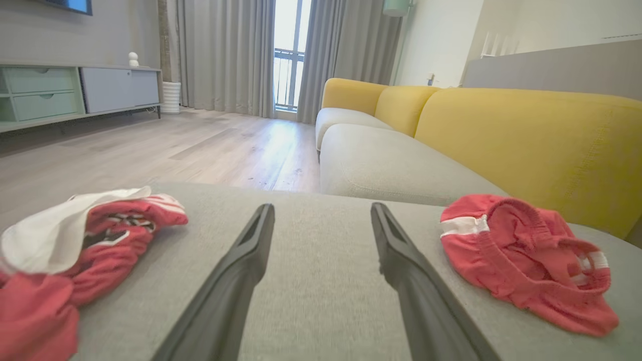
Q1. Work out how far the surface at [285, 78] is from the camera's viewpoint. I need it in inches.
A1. approx. 143.0 in

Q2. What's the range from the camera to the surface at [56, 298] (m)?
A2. approx. 0.169 m

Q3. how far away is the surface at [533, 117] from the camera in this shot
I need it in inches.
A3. approx. 30.3 in

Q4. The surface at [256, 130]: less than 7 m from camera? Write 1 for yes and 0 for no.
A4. 1

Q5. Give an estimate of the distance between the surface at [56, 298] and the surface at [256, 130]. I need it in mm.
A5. approx. 2710 mm

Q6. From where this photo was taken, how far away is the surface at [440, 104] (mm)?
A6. approx. 1397 mm

